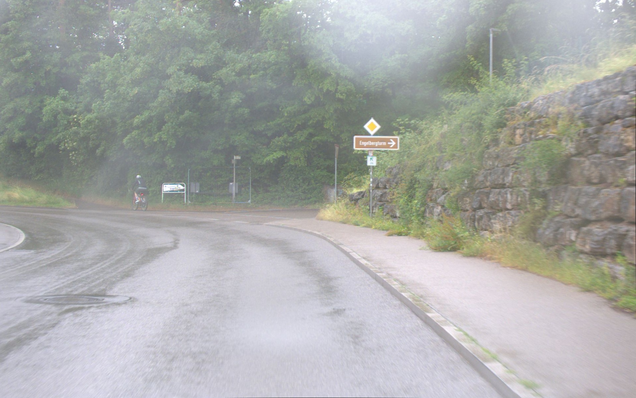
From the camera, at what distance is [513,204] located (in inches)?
855

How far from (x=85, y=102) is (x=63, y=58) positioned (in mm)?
3492

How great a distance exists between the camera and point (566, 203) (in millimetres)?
17820

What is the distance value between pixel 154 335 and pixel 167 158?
47.5 metres

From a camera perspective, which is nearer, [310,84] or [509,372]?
[509,372]

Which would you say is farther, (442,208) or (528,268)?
(442,208)

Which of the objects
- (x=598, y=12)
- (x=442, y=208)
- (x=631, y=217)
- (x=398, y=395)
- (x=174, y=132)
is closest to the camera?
(x=398, y=395)

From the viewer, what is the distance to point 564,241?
17.3 meters

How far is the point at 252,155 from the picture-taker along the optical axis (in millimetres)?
57161

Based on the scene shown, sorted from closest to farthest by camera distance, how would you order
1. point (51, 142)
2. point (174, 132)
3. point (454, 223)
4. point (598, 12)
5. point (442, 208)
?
1. point (454, 223)
2. point (442, 208)
3. point (598, 12)
4. point (174, 132)
5. point (51, 142)

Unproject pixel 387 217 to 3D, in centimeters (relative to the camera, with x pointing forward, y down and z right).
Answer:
(3680, 73, 232)

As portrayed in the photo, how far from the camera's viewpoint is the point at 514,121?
972 inches

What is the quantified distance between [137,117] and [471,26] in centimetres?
1858

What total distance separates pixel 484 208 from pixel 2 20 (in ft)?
184

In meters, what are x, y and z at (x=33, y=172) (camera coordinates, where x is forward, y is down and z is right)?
(72.72, -1.41, -18.06)

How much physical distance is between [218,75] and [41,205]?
38.2 feet

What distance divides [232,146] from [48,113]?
17.2 metres

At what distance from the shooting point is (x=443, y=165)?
31.6m

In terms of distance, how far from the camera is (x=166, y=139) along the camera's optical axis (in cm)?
5682

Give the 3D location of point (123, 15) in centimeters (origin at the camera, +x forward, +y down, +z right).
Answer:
(6282, -984, -1068)

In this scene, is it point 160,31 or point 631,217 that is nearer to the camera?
point 631,217

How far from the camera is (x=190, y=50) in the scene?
6104cm

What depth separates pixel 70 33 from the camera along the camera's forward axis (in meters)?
68.6
